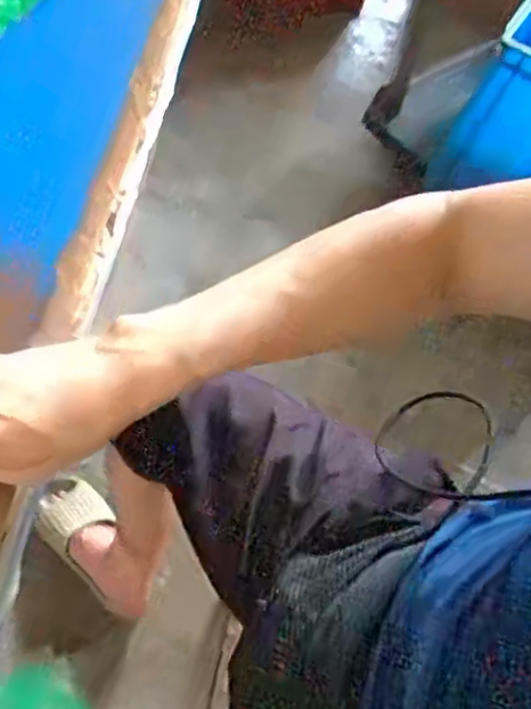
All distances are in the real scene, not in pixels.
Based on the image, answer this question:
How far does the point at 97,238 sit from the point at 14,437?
0.196m

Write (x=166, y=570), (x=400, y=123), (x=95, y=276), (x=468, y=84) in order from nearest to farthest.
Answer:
(x=95, y=276), (x=166, y=570), (x=468, y=84), (x=400, y=123)

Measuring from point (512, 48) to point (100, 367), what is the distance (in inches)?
35.40

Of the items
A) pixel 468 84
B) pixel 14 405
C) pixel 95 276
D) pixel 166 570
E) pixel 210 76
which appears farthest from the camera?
pixel 210 76

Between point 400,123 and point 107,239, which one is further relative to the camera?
point 400,123

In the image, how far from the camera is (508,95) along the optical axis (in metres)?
1.049

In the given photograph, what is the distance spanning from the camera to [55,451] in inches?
13.93

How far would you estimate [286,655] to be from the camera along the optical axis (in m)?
0.499

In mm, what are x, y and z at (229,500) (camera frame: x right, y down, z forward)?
(-35, 129, 605)

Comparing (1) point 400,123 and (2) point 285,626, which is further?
(1) point 400,123

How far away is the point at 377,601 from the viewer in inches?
19.40

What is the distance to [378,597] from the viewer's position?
1.619 feet

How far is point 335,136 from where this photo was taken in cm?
196.2

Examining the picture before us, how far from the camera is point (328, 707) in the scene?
48.0 cm

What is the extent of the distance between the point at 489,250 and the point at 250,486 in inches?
11.74

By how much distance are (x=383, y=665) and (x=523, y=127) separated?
0.921 m

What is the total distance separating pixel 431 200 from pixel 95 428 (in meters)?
0.245

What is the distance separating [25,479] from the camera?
1.182ft

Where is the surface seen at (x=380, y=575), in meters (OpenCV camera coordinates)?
(0.078, 0.154, 0.497)

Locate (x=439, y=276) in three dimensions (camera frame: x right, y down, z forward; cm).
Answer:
(10.8, -5.1, 43.8)

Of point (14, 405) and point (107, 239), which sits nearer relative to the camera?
point (14, 405)

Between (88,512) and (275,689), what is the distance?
59.5cm

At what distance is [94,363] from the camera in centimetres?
35.3
